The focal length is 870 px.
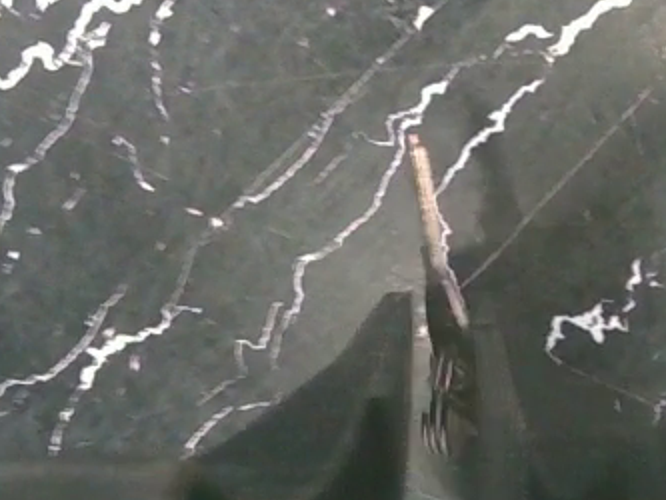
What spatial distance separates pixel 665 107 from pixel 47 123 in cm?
12.8

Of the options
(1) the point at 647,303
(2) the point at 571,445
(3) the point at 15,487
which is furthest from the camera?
(1) the point at 647,303

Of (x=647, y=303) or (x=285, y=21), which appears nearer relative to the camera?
(x=647, y=303)

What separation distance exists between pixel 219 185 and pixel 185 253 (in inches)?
0.64

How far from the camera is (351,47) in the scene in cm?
16.5

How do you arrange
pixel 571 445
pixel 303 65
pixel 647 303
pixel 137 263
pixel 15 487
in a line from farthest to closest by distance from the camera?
pixel 137 263 > pixel 303 65 > pixel 647 303 > pixel 571 445 > pixel 15 487

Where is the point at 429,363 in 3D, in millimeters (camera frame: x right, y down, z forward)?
(19, 21, 166)

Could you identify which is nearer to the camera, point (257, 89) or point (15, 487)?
point (15, 487)

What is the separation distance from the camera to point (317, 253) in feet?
0.566

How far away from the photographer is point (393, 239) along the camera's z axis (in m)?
0.166

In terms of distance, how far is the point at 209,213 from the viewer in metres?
0.181

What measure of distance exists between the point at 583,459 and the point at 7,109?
0.161 metres

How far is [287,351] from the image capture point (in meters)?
0.177

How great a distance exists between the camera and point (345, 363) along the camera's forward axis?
0.111 m

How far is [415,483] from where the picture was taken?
0.170 m

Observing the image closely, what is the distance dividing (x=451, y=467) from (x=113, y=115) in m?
0.099

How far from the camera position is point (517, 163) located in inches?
6.08

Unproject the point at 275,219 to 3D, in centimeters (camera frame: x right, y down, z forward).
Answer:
(-1.1, -0.6, 17.5)

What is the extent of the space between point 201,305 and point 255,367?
0.67 inches

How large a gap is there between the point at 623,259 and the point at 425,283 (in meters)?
0.037

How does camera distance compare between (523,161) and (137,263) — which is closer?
(523,161)

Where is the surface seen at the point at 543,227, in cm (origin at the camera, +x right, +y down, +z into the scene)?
(3.8, -0.4, 15.4)

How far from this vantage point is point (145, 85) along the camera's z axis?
0.183 meters
